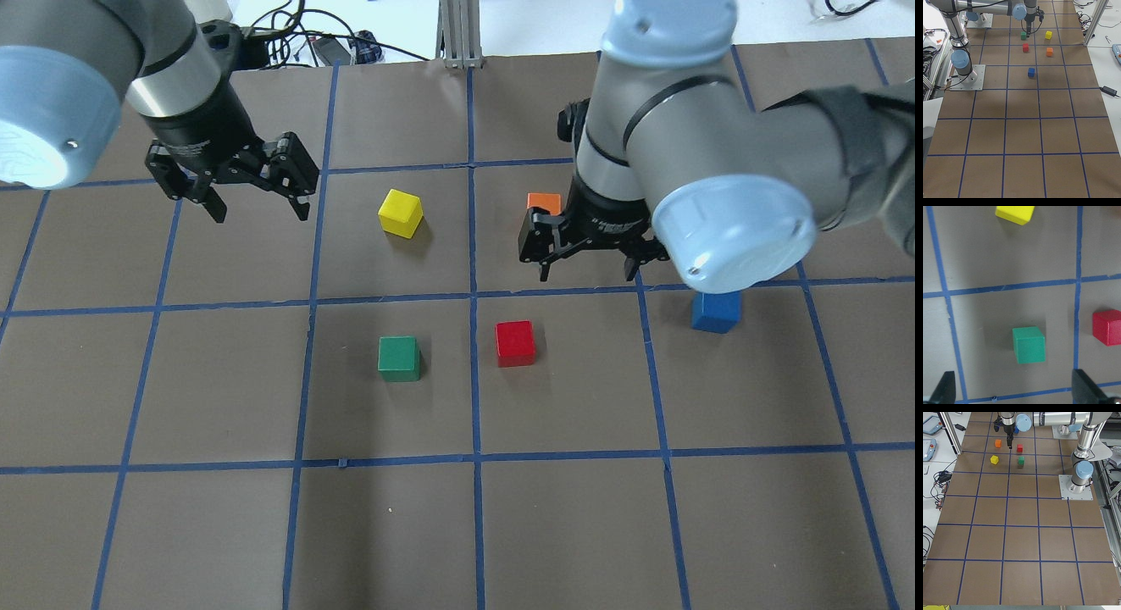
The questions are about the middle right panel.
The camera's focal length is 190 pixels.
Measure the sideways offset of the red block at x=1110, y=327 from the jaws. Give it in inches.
right 7.2
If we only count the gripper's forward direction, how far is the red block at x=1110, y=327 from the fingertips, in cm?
17.2
